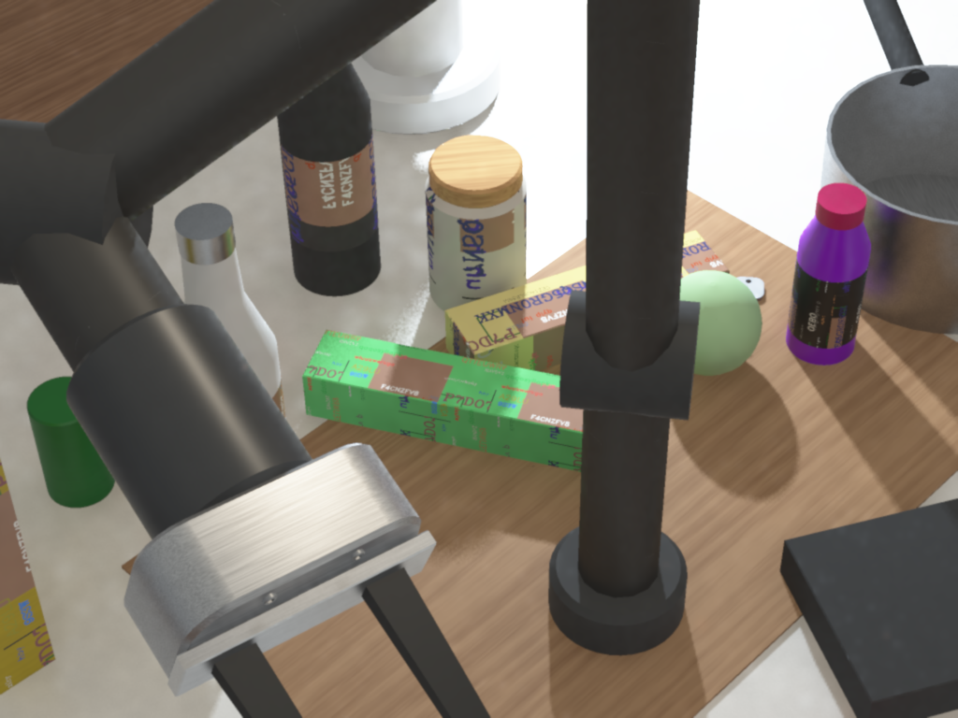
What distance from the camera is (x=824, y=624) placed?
42.05 inches

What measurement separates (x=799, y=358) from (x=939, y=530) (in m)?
0.183

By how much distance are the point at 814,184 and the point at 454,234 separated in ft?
0.993

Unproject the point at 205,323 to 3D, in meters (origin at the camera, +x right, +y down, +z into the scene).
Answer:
(-0.094, -0.012, 0.662)

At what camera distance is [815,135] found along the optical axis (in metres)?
1.422

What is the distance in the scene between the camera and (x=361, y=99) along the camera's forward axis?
121.6cm

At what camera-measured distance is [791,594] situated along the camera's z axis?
1113 millimetres

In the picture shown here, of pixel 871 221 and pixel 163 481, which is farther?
pixel 871 221

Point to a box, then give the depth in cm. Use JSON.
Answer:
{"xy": [442, 399], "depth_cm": 117.9}

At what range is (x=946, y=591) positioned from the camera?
1.075 meters

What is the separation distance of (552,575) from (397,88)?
469mm

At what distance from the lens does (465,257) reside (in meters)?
1.235

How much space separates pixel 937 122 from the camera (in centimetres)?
134.7

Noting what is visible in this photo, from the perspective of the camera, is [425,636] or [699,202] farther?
[699,202]

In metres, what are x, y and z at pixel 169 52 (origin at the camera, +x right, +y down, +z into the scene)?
(-0.108, -0.107, 0.675)

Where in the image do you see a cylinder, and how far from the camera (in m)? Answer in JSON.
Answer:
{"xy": [65, 449], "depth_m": 1.133}

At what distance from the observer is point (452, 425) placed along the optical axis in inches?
46.73

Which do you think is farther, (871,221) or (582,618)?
(871,221)

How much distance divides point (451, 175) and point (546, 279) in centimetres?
9.9
